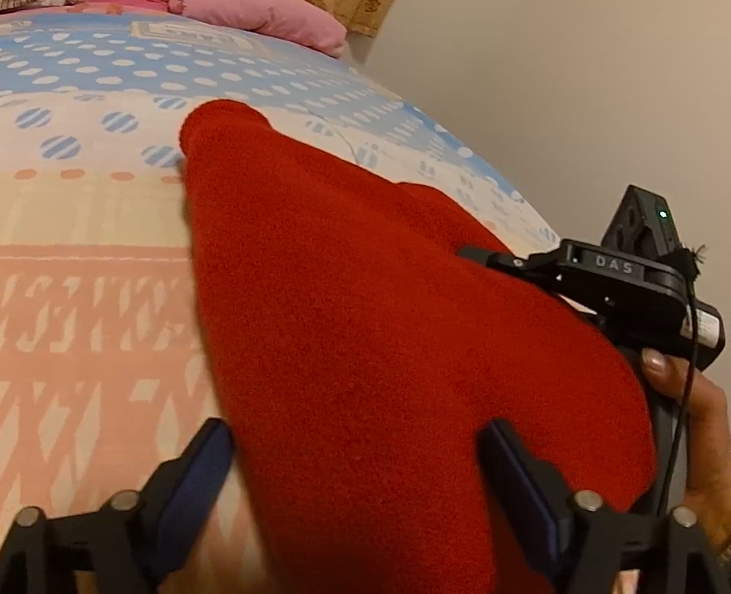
| viewer distance to the surface at column 265, row 282 | 11.9 cm |
| nearer item, the surface at column 482, row 525 vs the surface at column 451, row 45 | the surface at column 482, row 525 |
| depth to the surface at column 43, row 409 | 8.0 cm |
| the surface at column 415, row 581 distance from viewpoint | 6.9 cm |
